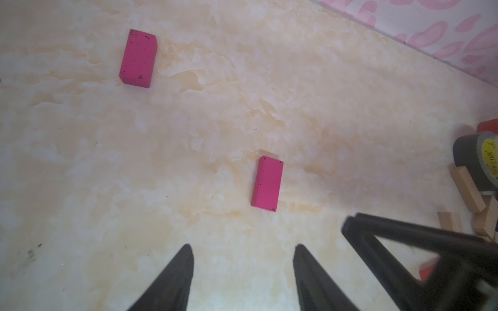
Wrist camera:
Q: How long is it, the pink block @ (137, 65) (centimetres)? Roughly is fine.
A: 6
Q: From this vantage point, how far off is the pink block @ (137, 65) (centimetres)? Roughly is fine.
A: 20
